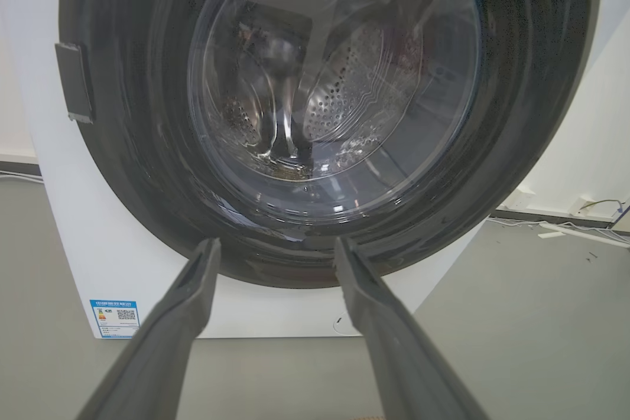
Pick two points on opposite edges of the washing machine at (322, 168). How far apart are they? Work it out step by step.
True size ≈ 53.4 cm
Endpoints: (41, 168), (529, 168)
Size in pixels = 529 - 41 = 488 px
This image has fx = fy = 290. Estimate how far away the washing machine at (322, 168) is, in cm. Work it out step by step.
Distance from the camera = focal length · true size / size in pixels = 290 · 53.4 / 488 = 31.7 cm
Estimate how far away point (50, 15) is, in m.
0.219
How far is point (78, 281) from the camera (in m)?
0.388
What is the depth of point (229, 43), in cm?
26.9
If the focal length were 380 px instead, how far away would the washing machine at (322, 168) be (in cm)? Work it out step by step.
Distance from the camera = focal length · true size / size in pixels = 380 · 53.4 / 488 = 41.6 cm
